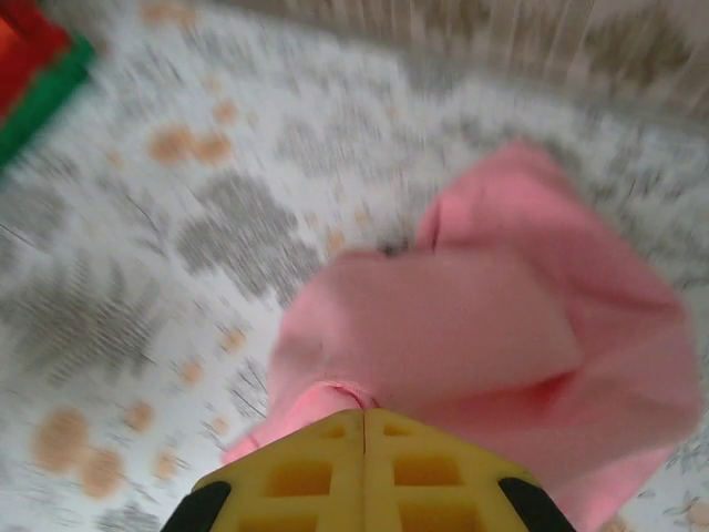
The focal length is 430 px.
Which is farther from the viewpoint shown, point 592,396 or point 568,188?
point 568,188

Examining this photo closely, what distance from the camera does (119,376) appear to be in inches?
11.69

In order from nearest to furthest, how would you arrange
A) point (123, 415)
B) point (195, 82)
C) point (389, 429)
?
point (389, 429) → point (123, 415) → point (195, 82)

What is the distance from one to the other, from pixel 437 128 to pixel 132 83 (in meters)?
0.292

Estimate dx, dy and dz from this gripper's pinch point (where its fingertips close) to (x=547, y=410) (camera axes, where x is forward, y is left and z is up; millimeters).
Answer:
(117, -92, -35)

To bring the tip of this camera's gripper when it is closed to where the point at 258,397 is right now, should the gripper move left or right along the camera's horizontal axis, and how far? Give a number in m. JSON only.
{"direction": "left", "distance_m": 0.065}

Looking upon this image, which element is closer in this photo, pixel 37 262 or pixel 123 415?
pixel 123 415

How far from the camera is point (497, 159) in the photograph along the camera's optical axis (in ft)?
0.934

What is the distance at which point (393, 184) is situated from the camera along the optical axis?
0.320m

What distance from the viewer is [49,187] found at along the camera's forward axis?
1.223ft

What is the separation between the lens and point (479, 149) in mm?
320

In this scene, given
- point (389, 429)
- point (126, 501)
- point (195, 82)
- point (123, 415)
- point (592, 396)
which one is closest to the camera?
point (389, 429)

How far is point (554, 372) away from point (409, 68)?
0.269 m

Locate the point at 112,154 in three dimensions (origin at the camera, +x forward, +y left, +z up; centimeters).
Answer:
(37.6, 21.5, 9.7)

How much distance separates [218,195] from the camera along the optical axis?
0.341m

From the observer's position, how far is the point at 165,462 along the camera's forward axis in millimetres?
270

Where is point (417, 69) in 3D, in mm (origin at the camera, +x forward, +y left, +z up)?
(358, -49, 163)

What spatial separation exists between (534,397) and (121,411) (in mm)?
259

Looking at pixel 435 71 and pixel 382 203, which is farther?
pixel 435 71

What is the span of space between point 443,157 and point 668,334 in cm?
18.1

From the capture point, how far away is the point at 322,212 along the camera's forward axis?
0.321 m

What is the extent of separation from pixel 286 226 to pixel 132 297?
126 mm

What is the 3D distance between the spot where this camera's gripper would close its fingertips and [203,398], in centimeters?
22.1

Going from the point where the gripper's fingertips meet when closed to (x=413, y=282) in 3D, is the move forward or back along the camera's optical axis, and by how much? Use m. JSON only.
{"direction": "forward", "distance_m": 0.138}

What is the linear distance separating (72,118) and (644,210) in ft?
1.585

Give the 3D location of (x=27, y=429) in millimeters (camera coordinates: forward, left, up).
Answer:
(293, 226, -112)

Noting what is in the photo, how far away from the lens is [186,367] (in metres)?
0.292
